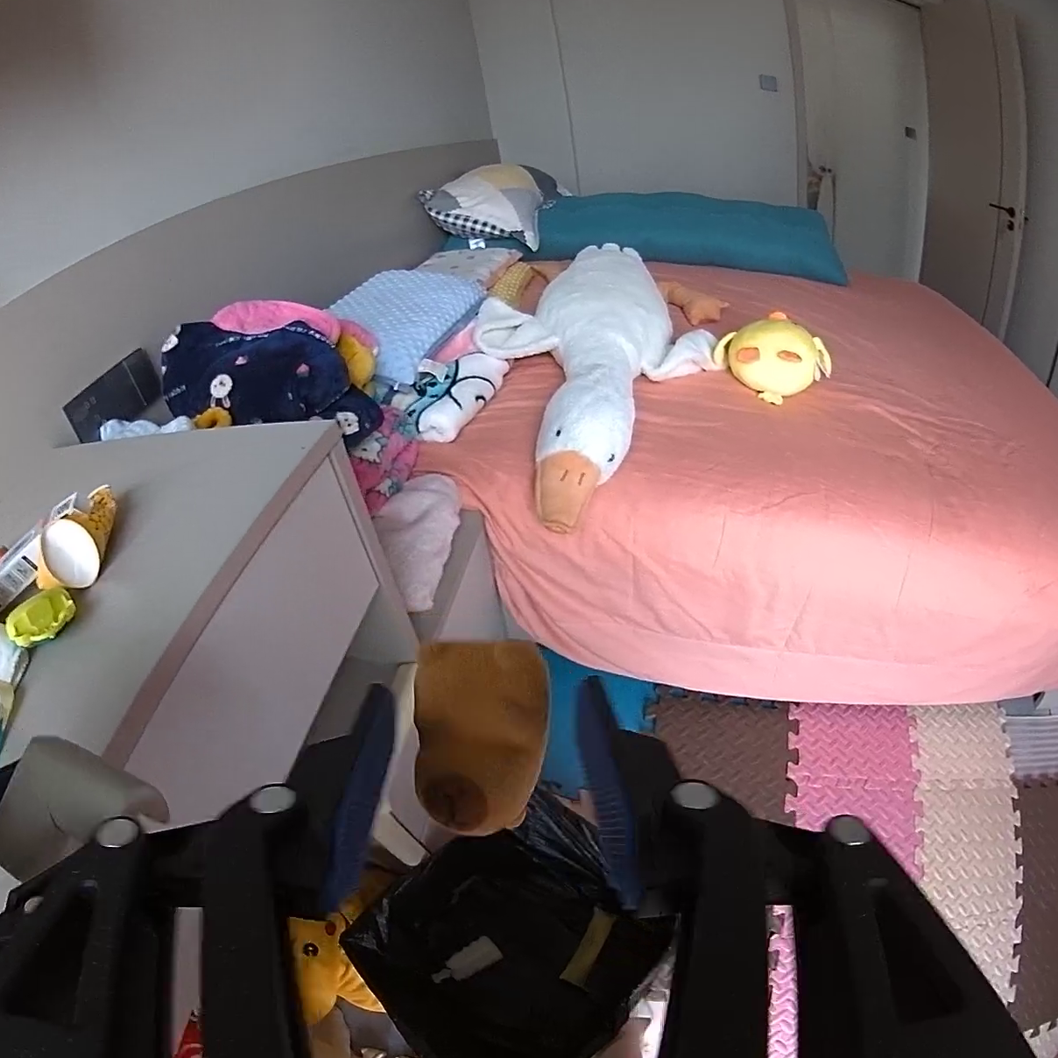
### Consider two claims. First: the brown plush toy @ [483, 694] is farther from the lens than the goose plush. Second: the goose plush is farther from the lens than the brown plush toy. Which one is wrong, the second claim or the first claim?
the first claim

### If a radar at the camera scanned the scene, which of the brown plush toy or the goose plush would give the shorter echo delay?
the brown plush toy

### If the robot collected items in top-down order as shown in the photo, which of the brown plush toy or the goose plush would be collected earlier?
the goose plush

